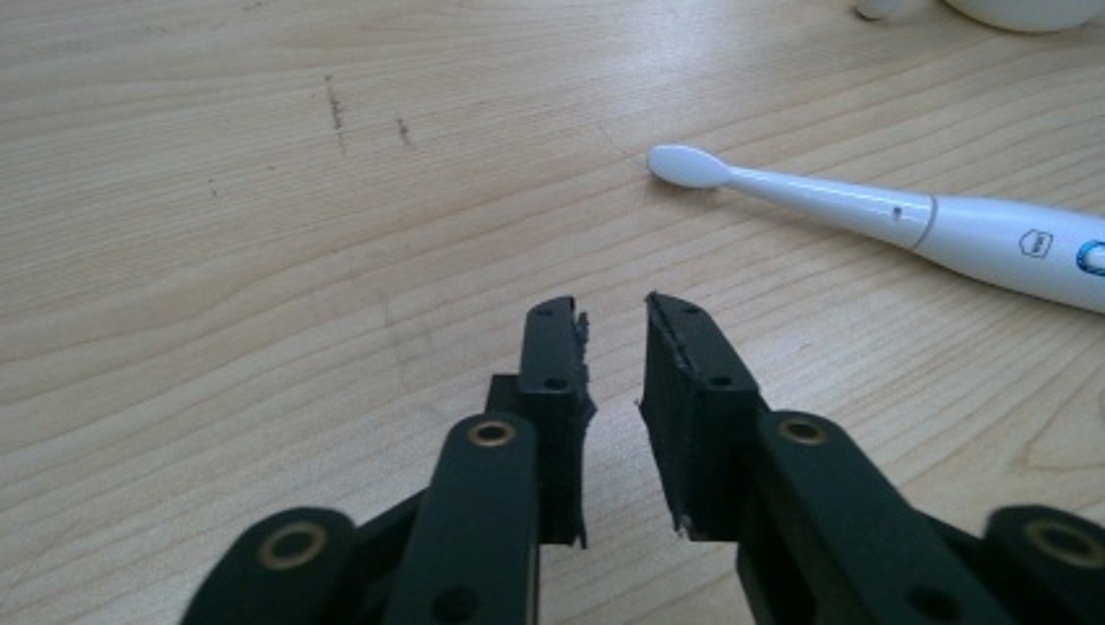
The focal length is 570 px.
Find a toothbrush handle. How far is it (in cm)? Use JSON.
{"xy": [1025, 248], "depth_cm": 15.2}
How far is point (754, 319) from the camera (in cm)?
16.0
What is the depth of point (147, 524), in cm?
13.1
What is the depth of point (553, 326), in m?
0.094
